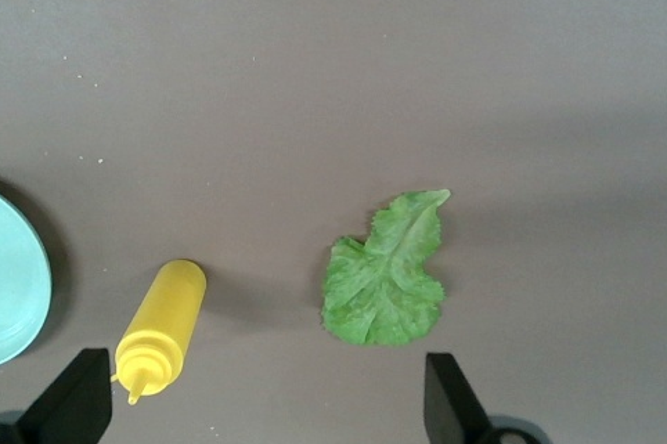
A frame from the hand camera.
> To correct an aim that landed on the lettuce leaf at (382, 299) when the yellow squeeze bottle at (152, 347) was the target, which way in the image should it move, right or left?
left
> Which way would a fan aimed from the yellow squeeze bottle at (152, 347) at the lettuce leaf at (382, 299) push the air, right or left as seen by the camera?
right
